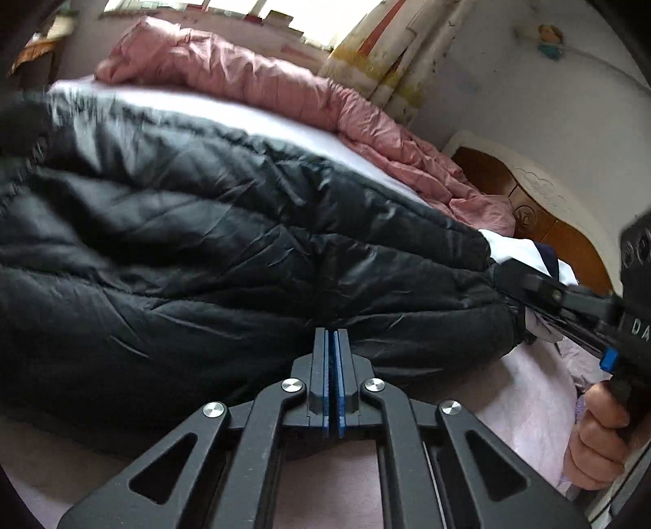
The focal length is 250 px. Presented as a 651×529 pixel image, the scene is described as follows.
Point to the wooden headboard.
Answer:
(541, 220)

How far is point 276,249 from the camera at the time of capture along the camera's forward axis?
117 mm

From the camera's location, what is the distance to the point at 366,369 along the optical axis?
0.090 meters

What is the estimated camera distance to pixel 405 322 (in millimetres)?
142

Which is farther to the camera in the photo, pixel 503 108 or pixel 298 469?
pixel 503 108

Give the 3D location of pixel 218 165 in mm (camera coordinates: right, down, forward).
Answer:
(-55, -56, 114)

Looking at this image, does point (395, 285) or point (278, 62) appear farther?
point (278, 62)

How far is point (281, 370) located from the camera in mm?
100

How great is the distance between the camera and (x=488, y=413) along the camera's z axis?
0.653 ft

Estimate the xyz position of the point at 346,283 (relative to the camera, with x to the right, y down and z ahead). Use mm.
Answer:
(12, 6, 139)

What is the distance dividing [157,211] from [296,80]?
90.5 centimetres

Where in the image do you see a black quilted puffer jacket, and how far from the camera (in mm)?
(228, 252), 103 mm

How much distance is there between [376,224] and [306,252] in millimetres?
63

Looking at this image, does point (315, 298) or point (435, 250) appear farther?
point (435, 250)

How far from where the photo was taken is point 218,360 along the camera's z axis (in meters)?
0.085

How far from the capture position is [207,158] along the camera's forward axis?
0.112m

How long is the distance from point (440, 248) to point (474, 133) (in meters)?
1.601

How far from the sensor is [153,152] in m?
0.094

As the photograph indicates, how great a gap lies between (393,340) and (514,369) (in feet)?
1.089
